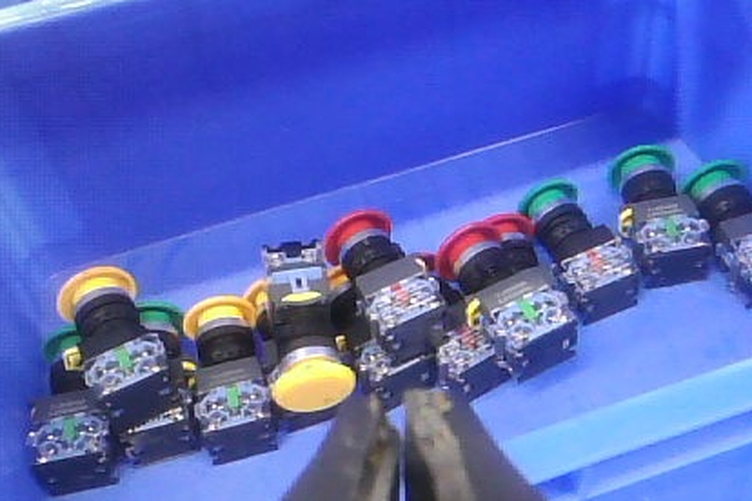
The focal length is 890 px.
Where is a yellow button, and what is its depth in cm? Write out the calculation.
Position in the image: (313, 385)
Opposite edges: (273, 384), (355, 384)
Size in pixels = 355 - 273 = 82 px
Real size ~ 3.7 cm
Depth = focal length * real size / size in pixels = 890 * 3.7 / 82 = 40.2 cm
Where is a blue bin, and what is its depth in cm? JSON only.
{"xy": [422, 62], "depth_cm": 51.0}
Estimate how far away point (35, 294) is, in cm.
50.5
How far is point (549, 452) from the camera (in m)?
0.239
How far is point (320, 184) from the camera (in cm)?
54.7
